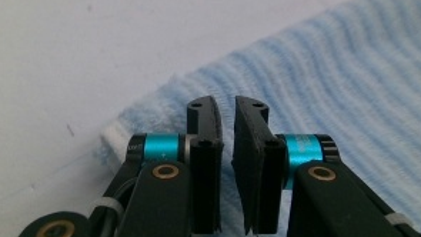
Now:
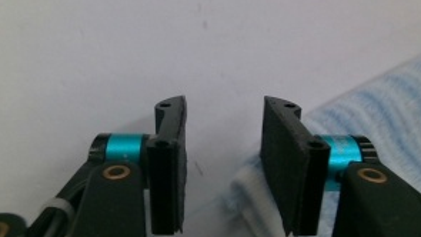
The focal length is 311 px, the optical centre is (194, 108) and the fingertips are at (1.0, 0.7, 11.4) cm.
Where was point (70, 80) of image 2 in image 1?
out of view
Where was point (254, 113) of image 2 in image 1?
[130, 82]
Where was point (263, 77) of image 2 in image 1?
[144, 52]
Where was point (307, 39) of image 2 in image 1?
[189, 18]
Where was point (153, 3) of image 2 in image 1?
out of view
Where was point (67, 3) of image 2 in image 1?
out of view
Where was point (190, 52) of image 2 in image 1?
[73, 32]
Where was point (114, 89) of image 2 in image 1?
out of view
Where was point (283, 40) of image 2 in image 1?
[166, 20]
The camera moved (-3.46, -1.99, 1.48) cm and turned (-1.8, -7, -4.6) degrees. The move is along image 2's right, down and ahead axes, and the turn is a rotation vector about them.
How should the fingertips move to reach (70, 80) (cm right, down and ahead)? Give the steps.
Match in image 1: out of view, so can't triangulate
Depth by eye ≈ 11.9 cm
Right of the camera = (x - centre x) * depth / focal length = (70 - 194) * 11.9 / 311 = -4.7 cm
Down from the camera = (y - centre y) * depth / focal length = (80 - 108) * 11.9 / 311 = -1.1 cm
From the fingertips = (right, down, depth) - fingertips = (-4.7, -1.1, 11.9) - (1.0, 0.7, 11.4) = (-5.7, -1.8, 0.5) cm
Would the fingertips close on that exact spot? no
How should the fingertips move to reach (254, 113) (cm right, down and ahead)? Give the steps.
Match in image 1: (130, 82)
Lens distortion: small
Without the rotation = (130, 82) rotated by (1.8, 7, 4.6) degrees = (171, 69)
Disparity in x = 171 - 254 = -83 px
Pixels from centre = 171 - 194 = -23 px
Depth = (focal length * move right - pixels from centre * move ahead) / disparity = (311 * (-3.46) - (-23) * 1.48) / (-83) = (-1076.06 - (-34.04)) / (-83) = -1042.02 / (-83) = 12.6 cm
Right of the camera = (x - centre x) * depth / focal length = (254 - 194) * 12.6 / 311 = 2.4 cm
Down from the camera = (y - centre y) * depth / focal length = (113 - 108) * 12.6 / 311 = 0.2 cm
From the fingertips = (right, down, depth) - fingertips = (2.4, 0.2, 12.6) - (1.0, 0.7, 11.4) = (1.4, -0.5, 1.2) cm
Would the fingertips close on that exact spot? maybe
